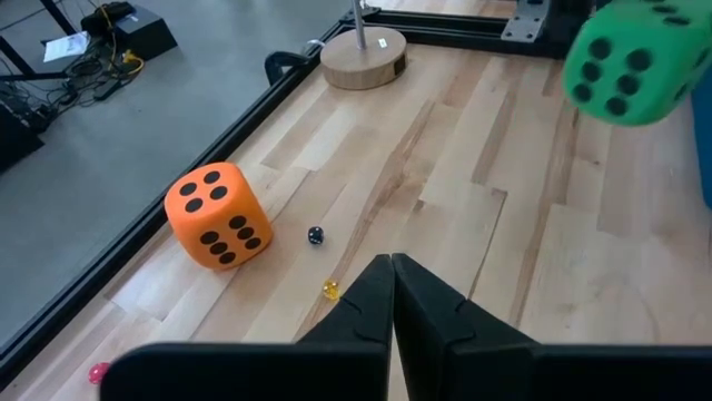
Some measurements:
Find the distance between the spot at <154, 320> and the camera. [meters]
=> About 0.357 m.
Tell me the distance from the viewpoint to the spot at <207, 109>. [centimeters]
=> Approximately 225.2 cm.
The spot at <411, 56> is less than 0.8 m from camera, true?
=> yes
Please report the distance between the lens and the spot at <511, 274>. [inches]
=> 13.1 in or so.
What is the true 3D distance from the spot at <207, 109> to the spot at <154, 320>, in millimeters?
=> Straight line: 2156 mm.
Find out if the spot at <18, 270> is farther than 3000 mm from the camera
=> no
